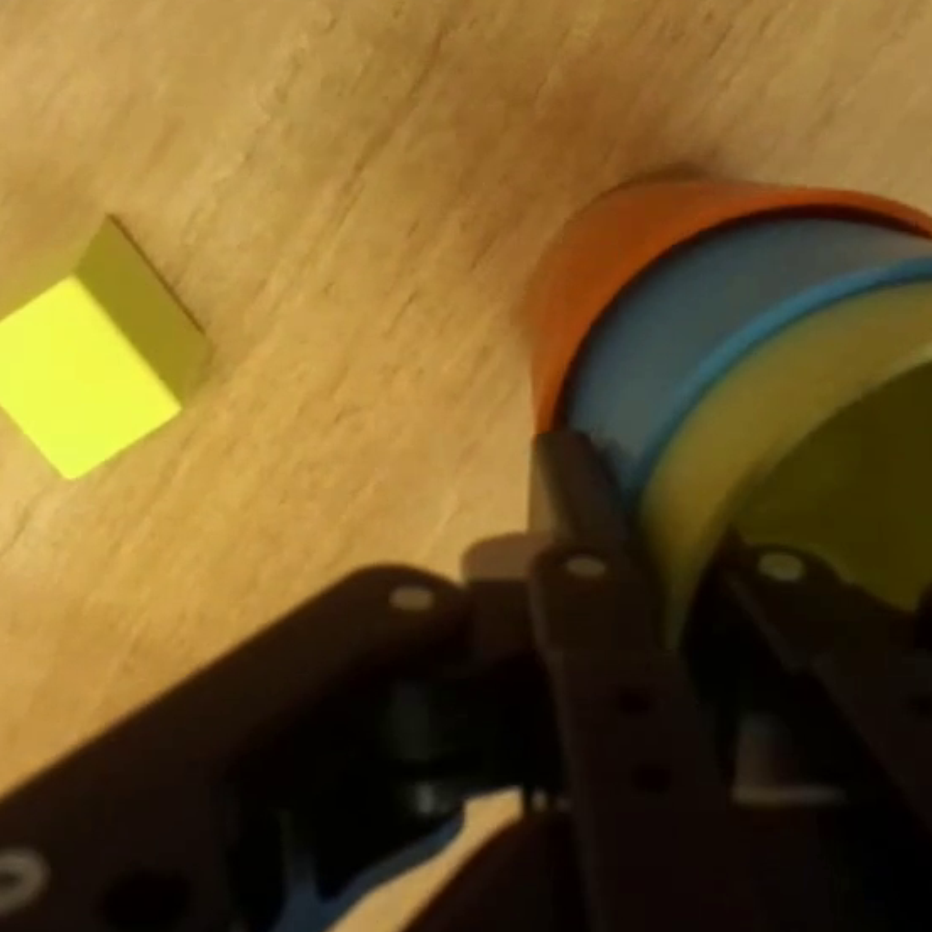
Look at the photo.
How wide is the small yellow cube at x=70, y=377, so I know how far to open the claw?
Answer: 0.041 metres
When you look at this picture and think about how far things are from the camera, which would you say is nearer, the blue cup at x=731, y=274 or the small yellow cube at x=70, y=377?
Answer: the blue cup
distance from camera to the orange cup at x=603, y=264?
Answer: 0.202 metres
